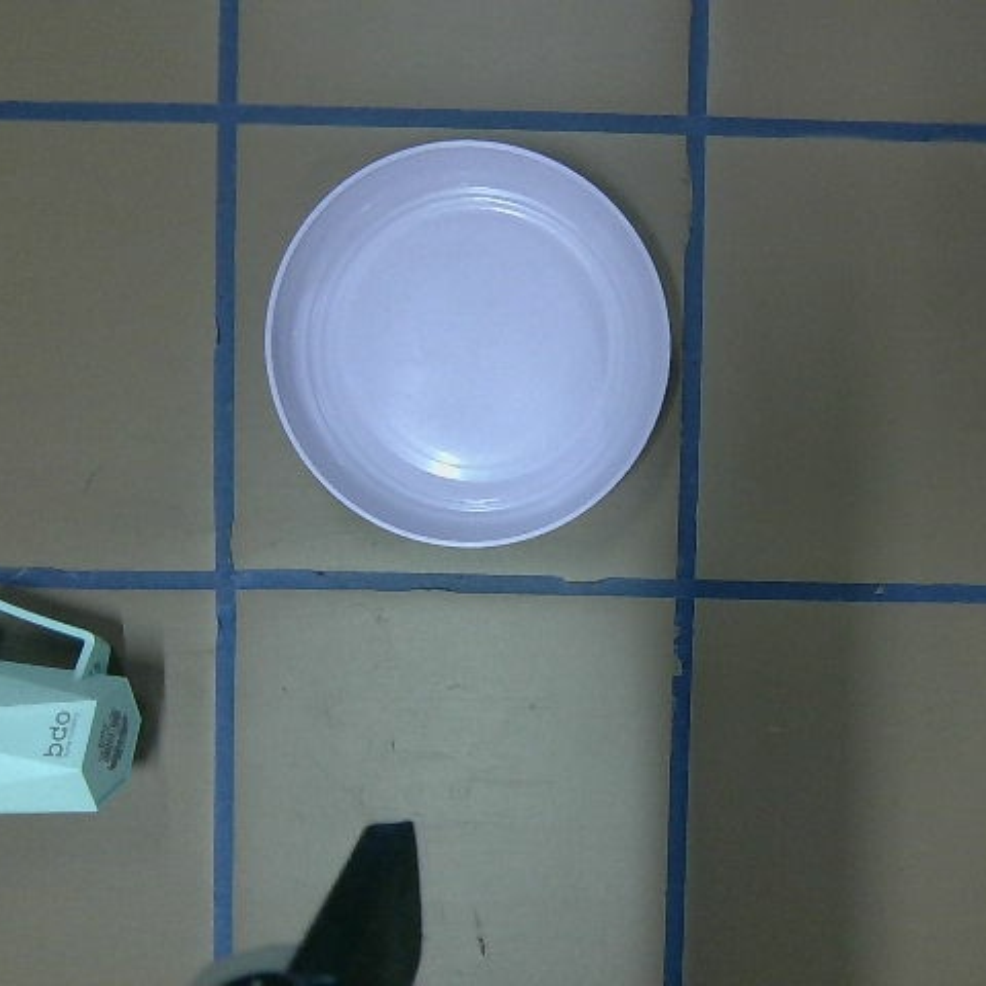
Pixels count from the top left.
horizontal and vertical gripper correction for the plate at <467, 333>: 9.9 centimeters to the left / 10.3 centimeters up.
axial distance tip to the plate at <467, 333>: 34.6 centimeters.
